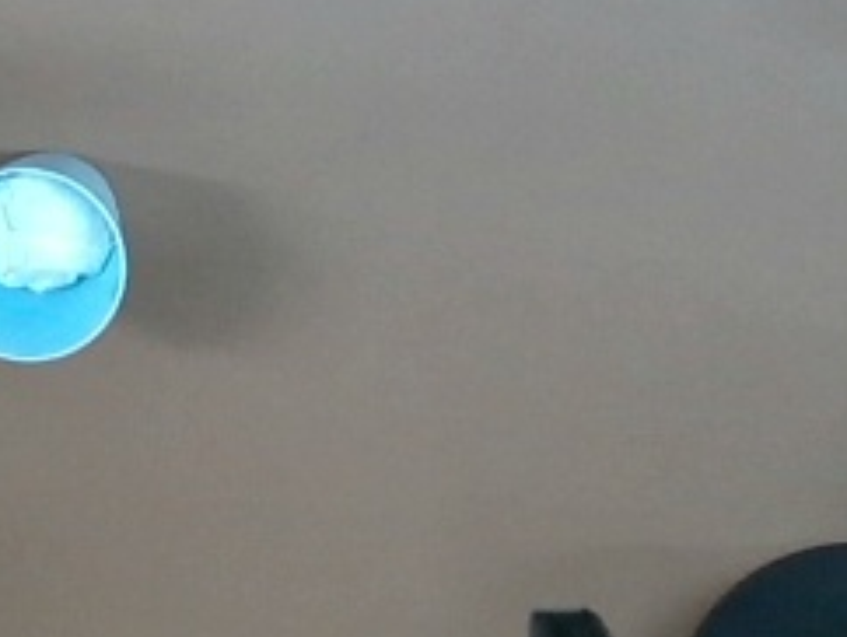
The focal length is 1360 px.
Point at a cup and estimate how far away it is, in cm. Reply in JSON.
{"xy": [19, 323], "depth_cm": 56.1}
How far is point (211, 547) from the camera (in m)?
0.62
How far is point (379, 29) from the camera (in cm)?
57.5
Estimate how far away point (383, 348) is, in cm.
60.2
